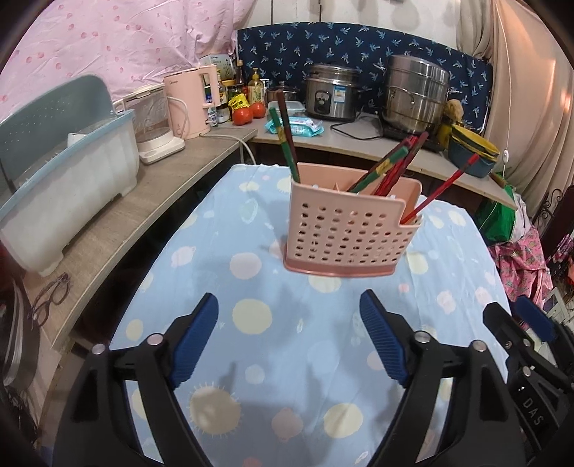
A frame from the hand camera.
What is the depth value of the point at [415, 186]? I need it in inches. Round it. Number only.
11
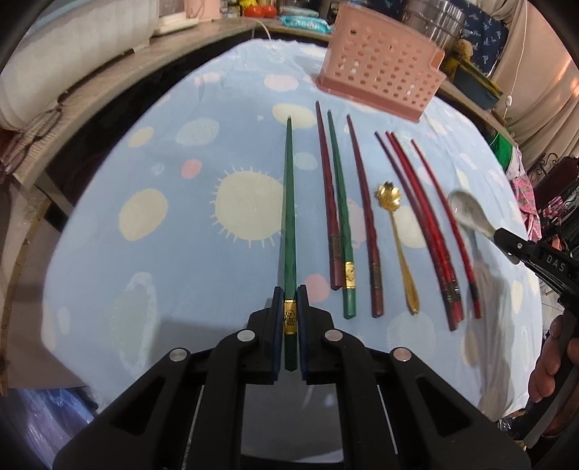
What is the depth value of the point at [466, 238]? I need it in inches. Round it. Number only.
8
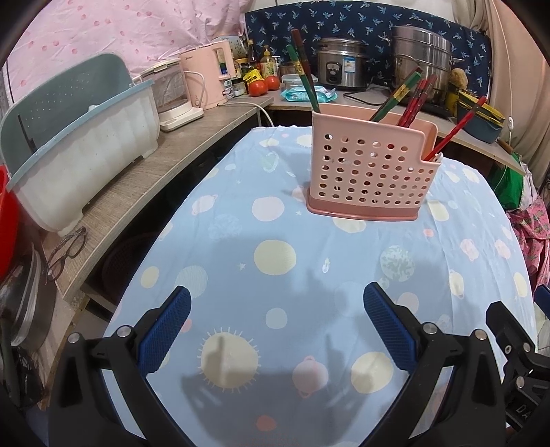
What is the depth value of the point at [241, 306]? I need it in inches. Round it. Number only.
9
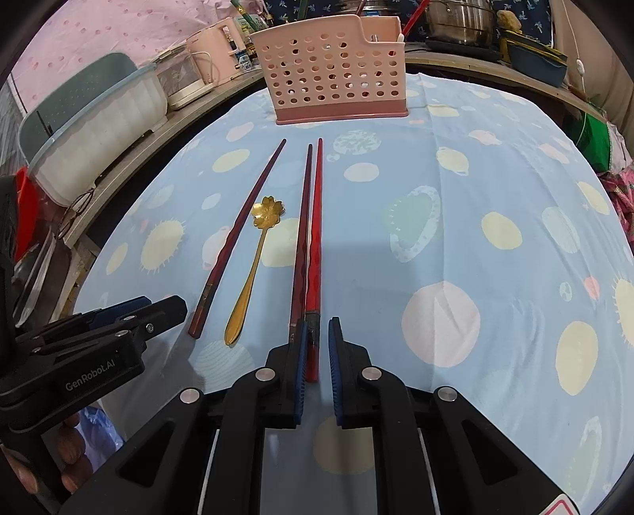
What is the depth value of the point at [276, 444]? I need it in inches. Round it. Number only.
4
